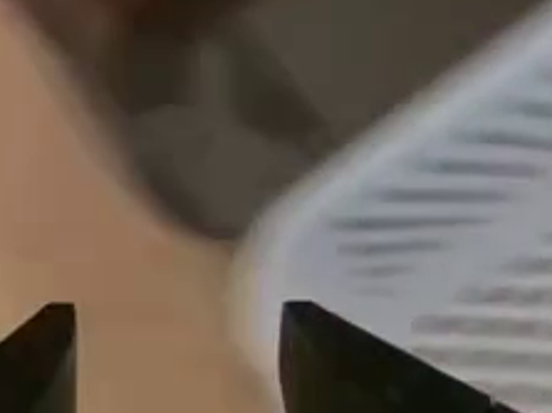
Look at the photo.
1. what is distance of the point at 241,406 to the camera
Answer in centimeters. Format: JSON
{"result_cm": 24.6}
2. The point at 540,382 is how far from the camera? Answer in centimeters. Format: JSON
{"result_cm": 22.9}
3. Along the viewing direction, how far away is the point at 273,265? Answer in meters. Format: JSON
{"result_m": 0.172}
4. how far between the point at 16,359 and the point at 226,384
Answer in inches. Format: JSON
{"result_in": 6.8}
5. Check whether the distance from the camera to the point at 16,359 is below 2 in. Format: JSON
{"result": false}
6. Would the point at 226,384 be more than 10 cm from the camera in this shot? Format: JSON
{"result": true}
